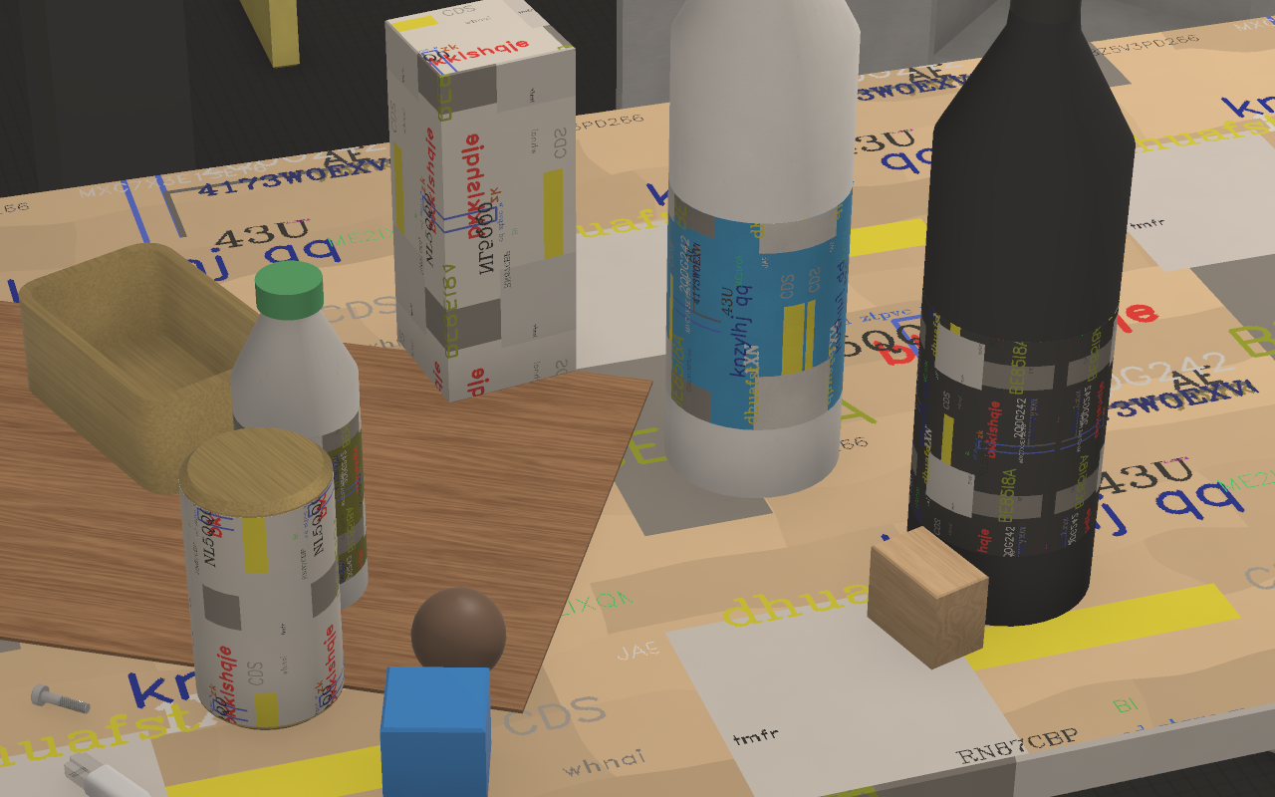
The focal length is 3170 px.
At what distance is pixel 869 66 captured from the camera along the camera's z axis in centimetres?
269.3

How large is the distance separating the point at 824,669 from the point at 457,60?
1.142ft

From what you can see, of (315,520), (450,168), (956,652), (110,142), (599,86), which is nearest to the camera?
(315,520)

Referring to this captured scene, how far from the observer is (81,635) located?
4.785 ft

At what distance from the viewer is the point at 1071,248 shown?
136.6cm

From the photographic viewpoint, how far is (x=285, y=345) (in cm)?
140.5

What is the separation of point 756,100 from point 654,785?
1.030 feet

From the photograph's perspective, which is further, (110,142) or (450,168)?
(110,142)

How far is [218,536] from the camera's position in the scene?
134.3 centimetres

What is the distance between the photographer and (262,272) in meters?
1.409

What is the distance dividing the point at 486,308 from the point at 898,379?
0.221 meters

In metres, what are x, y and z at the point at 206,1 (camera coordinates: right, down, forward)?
(-0.562, -0.518, 4.140)

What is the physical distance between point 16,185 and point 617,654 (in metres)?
2.407

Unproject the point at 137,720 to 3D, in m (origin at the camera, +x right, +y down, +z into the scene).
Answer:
(-0.222, 0.143, 1.409)

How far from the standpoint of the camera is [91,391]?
5.149ft

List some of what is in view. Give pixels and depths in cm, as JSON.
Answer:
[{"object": "box", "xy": [483, 194], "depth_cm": 157.0}, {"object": "block", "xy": [927, 597], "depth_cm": 142.8}]

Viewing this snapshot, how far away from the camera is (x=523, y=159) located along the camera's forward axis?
5.152 ft

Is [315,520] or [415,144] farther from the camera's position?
[415,144]
